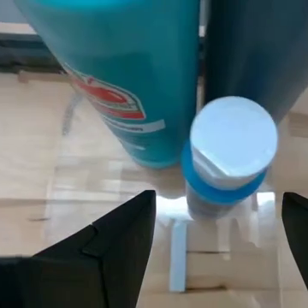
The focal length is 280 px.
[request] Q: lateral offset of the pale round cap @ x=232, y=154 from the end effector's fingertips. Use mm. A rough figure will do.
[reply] 1 right
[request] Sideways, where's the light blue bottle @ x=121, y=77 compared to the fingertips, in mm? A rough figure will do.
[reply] 32 left
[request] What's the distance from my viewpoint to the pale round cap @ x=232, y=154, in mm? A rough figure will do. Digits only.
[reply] 82
